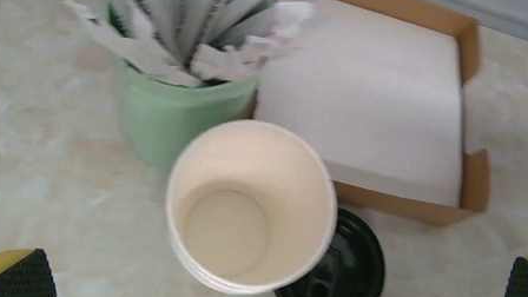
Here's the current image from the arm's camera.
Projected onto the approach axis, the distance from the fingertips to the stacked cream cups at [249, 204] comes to 0.21 m.
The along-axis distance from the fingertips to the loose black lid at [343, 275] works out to 0.21 m.
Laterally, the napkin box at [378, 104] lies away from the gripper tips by 0.09 m right.
